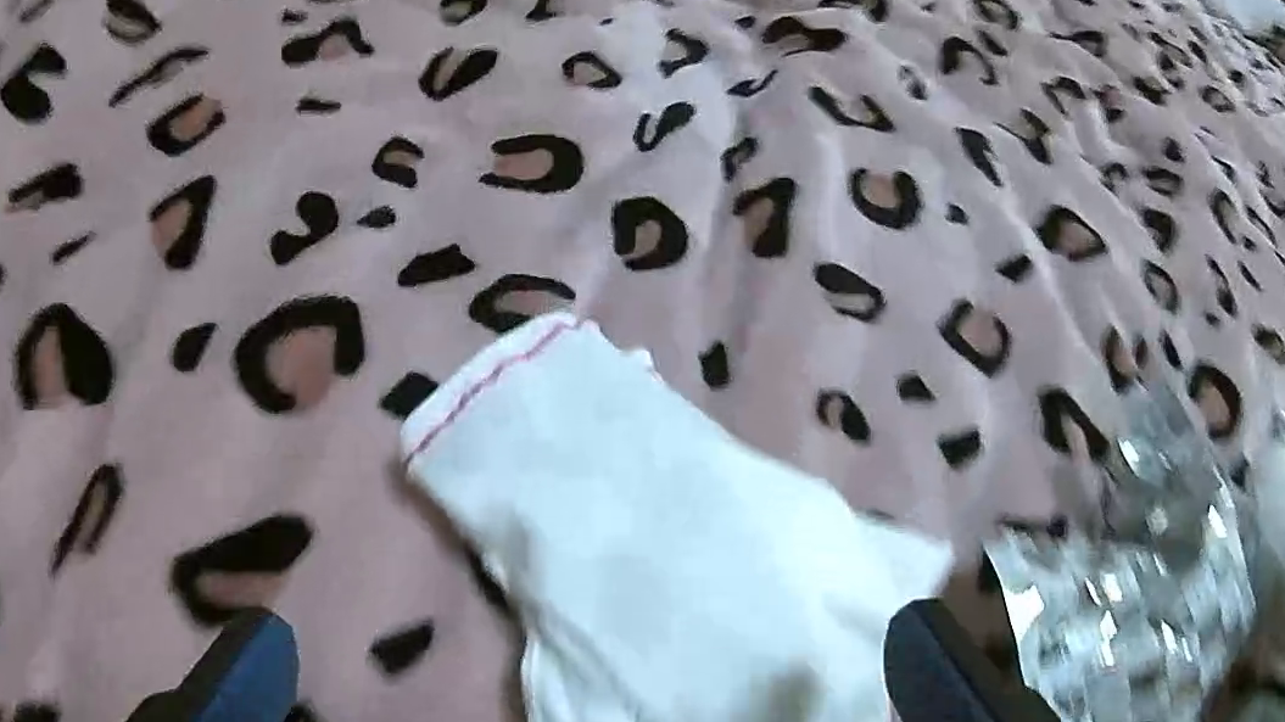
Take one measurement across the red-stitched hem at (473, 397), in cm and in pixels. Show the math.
Actual size ≈ 5.0 cm
Endpoints: (409, 452), (567, 320)
Size in pixels = √((567 − 409)² + (452 − 320)²) = 206 px
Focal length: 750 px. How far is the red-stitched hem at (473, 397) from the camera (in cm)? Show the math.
Depth = focal length × actual size / size in pixels = 750 × 5.0 / 206 = 18.2 cm
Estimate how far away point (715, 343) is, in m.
0.224
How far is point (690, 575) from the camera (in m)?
0.149
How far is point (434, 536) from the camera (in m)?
0.181
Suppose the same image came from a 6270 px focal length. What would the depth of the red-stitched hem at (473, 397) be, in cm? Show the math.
Depth = focal length × actual size / size in pixels = 6270 × 5.0 / 206 = 152.2 cm
